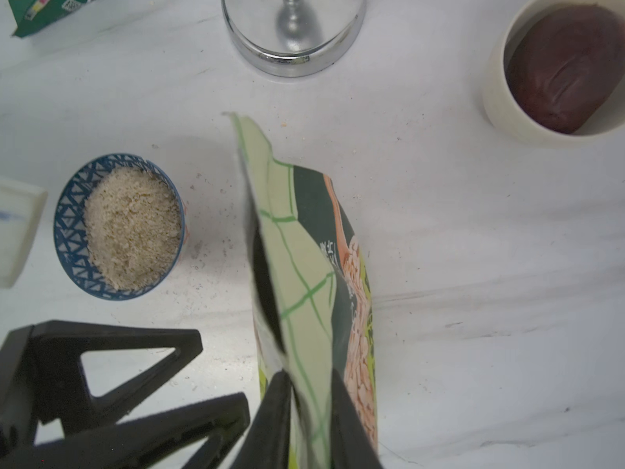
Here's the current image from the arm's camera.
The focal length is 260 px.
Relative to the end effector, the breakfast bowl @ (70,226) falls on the left.
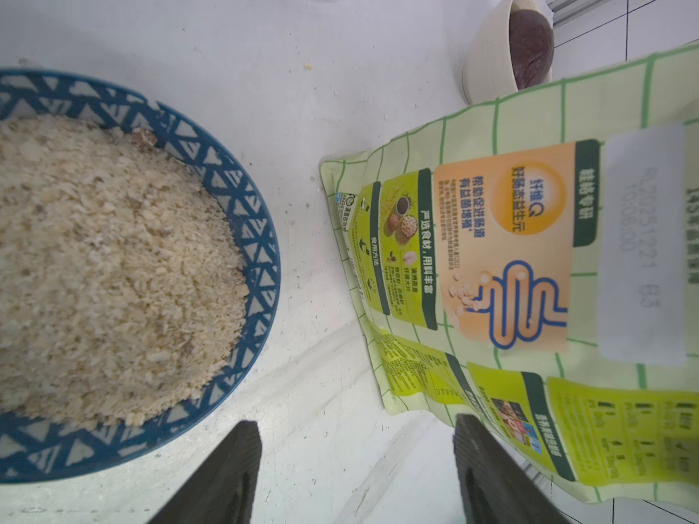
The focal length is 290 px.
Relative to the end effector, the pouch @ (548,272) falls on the right.
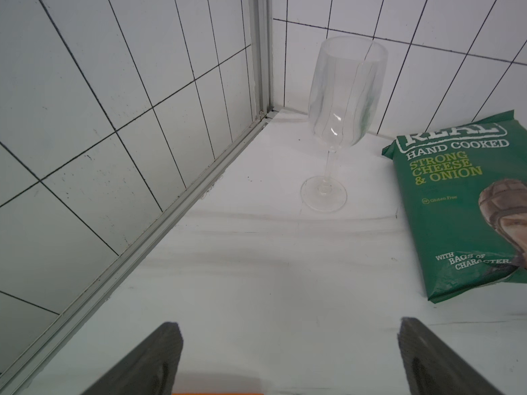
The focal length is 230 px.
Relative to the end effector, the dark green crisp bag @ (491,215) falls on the right.
